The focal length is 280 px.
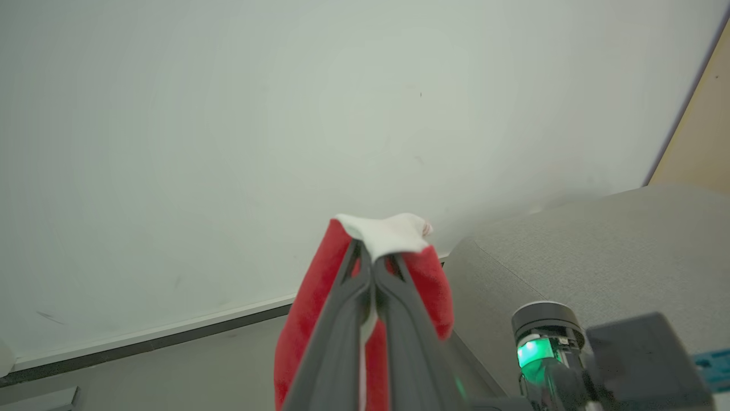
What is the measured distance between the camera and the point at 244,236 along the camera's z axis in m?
0.67

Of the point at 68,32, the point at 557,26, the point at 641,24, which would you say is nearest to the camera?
the point at 68,32

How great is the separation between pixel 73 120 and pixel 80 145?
4.2 centimetres

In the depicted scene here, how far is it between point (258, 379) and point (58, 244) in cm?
50.4

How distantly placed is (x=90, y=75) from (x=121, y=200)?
0.23 meters

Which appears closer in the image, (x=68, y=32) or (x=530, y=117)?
(x=68, y=32)

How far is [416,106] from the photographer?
68.9 centimetres

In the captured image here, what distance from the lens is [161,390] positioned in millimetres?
621

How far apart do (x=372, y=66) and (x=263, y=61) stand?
22.8 cm

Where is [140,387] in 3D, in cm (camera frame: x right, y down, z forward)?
(-52.7, 39.5, 62.3)

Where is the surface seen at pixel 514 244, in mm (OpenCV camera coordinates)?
(314, 54, 587)

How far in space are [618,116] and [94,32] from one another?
5.023 ft

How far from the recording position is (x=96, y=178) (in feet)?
1.64

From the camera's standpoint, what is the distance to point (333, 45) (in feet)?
1.83

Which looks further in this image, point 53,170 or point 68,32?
point 53,170

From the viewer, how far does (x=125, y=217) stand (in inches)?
21.58

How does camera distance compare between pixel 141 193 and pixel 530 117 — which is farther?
pixel 530 117

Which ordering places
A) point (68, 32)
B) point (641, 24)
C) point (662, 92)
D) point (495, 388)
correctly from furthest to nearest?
point (662, 92) > point (641, 24) > point (495, 388) > point (68, 32)

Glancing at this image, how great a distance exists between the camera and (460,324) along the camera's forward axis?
64.8cm

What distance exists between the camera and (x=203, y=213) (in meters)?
0.61

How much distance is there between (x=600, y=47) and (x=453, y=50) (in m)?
0.56

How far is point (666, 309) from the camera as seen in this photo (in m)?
0.41

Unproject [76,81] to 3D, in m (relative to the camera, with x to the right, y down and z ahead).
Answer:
(-0.474, -0.224, 0.428)
